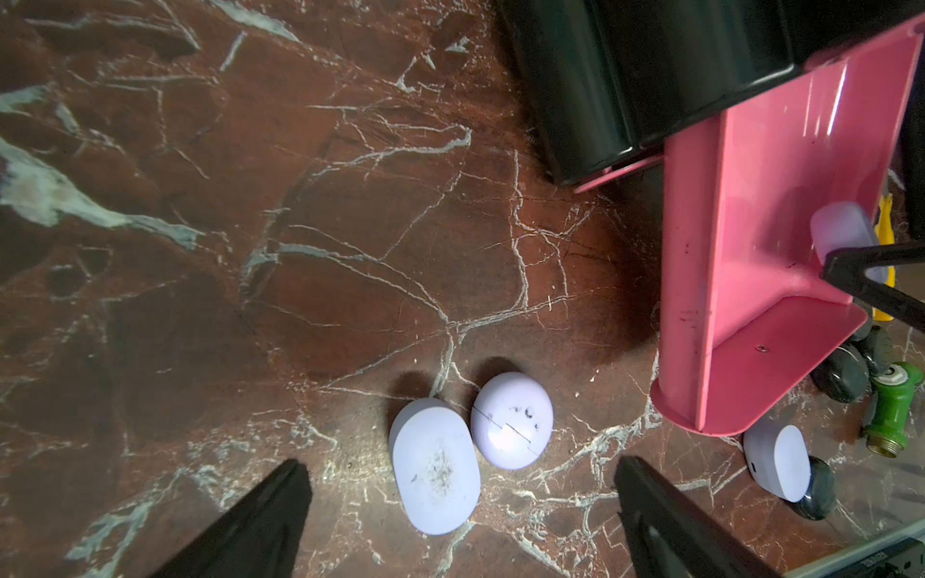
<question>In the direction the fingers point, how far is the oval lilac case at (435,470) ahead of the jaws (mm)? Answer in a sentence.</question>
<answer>Only counting the approach direction, the oval lilac case at (435,470) is forward of the fingertip plane by 39 mm.</answer>
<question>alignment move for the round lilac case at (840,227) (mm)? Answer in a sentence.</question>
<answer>The end effector points straight at the round lilac case at (840,227) after shifting 208 mm to the right and 36 mm up.</answer>
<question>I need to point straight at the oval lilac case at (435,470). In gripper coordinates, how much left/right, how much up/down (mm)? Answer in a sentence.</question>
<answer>The gripper should go 13 mm to the left and 55 mm down.</answer>
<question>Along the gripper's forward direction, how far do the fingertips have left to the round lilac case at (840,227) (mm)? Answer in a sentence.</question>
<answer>Only counting the approach direction, the round lilac case at (840,227) is forward of the fingertip plane by 110 mm.</answer>
